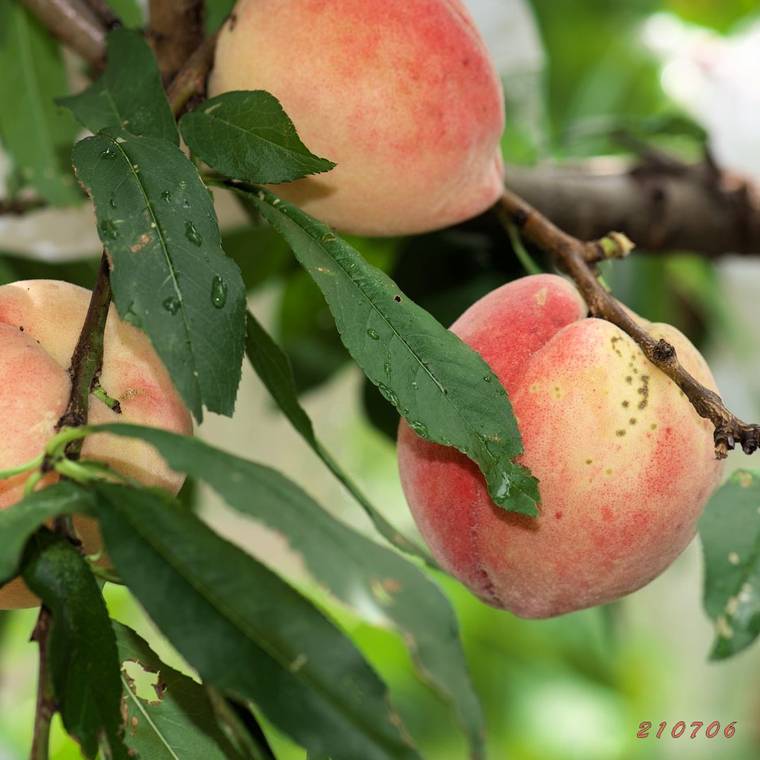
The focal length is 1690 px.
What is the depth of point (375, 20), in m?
0.416
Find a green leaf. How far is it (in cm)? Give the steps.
Pixel: (411, 355)
Opposite edges: (243, 185), (538, 500)
Size in pixels = √((538 − 243)² + (500 − 185)²) = 432 px
Physical size ≈ 9.8 cm
Distance from the camera = focal length × physical size / size in pixels = 1690 × 9.8 / 432 = 38.3 cm
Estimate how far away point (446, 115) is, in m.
0.418
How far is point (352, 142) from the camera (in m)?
0.414
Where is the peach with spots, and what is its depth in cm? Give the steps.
Pixel: (575, 457)
Opposite edges: (537, 616), (575, 289)
Size in pixels = √((575 − 537)² + (616 − 289)²) = 329 px
Physical size ≈ 7.7 cm
Distance from the camera = focal length × physical size / size in pixels = 1690 × 7.7 / 329 = 39.6 cm
